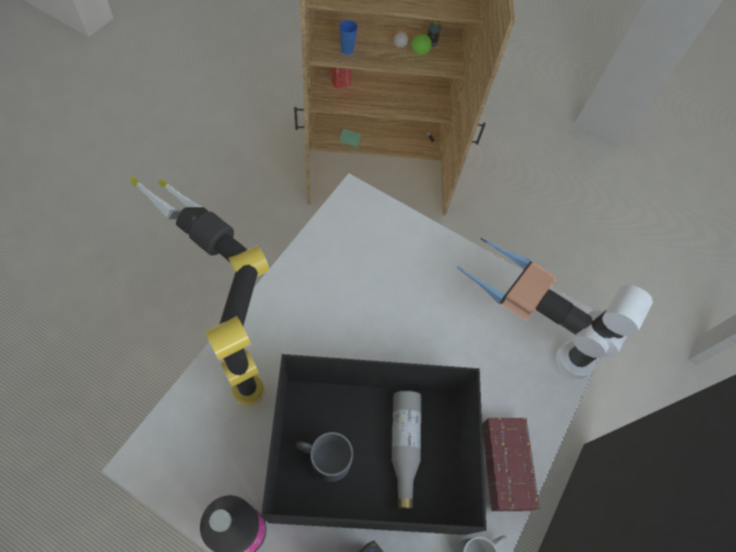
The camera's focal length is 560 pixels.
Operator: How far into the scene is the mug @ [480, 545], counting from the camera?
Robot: Its depth is about 1.14 m.
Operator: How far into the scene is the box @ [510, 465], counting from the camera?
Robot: Its depth is about 1.16 m.
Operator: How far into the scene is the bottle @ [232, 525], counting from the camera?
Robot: Its depth is about 0.87 m.
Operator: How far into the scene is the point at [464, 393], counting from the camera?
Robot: Its depth is about 1.23 m.
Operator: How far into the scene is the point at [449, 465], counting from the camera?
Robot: Its depth is about 1.21 m.
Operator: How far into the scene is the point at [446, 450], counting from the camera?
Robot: Its depth is about 1.22 m.
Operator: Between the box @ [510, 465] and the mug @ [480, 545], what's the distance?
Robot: Looks like 0.17 m.
